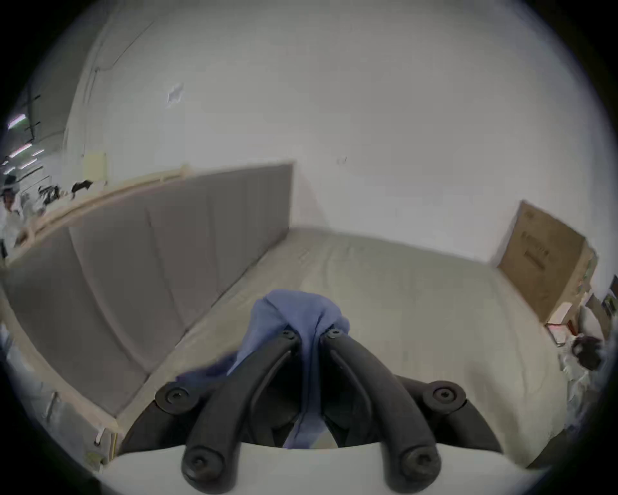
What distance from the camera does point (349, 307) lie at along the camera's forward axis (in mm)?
532

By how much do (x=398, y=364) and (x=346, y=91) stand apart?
3.814 ft

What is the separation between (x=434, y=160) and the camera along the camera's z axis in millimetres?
747

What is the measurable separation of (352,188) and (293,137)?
1.436 feet

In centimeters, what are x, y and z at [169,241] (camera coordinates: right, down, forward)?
(-28.5, -1.5, 30.4)

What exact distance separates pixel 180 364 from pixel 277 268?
47.8 cm

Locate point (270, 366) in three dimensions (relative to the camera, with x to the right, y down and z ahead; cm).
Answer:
(-1.7, 5.1, 6.7)

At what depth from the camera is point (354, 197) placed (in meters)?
0.958

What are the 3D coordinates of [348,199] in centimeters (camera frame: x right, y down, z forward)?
(21.8, -26.7, 97.4)

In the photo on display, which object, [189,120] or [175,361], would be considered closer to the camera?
[175,361]

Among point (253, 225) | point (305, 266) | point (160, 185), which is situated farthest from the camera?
point (305, 266)

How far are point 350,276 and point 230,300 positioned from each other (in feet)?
1.418

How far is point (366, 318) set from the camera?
19.39 inches

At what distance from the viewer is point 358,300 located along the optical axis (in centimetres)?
56.5

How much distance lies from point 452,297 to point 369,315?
1.339 ft

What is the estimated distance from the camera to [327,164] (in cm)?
92.0

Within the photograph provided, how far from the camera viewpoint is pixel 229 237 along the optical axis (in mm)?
506

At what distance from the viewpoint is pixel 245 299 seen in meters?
0.524

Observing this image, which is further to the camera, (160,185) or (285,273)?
(285,273)

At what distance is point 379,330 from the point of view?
17.78 inches

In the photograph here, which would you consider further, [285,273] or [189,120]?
[189,120]

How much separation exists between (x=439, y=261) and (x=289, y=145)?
1.064 metres

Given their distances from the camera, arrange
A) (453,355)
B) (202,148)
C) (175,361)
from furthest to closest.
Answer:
(202,148)
(453,355)
(175,361)
